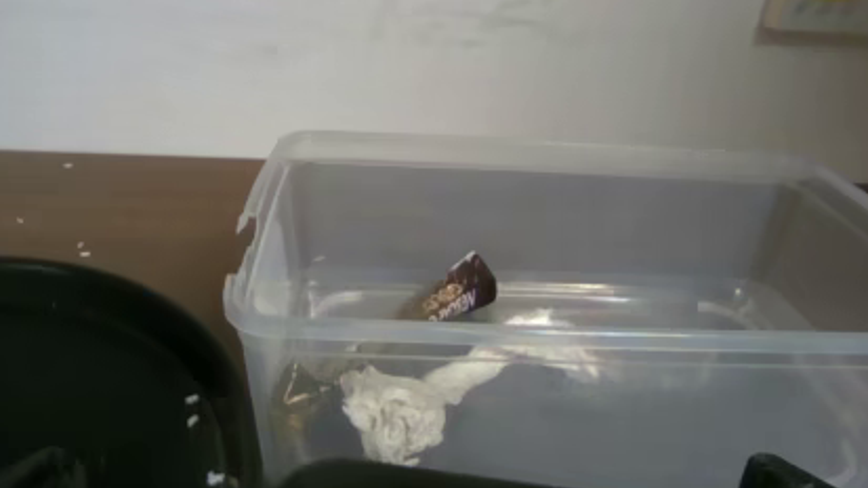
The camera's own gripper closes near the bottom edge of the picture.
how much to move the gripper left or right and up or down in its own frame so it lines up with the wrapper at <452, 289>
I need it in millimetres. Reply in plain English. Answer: Shift 25 millimetres right and 121 millimetres down.
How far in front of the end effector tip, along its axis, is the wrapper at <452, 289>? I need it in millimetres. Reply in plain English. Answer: Around 274 millimetres to go.
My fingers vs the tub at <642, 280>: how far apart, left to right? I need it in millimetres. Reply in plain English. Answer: Should be 156 millimetres right.
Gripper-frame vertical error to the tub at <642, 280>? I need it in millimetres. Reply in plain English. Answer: Move 146 millimetres down.
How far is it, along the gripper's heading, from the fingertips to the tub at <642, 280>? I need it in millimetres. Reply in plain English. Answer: 332 millimetres.
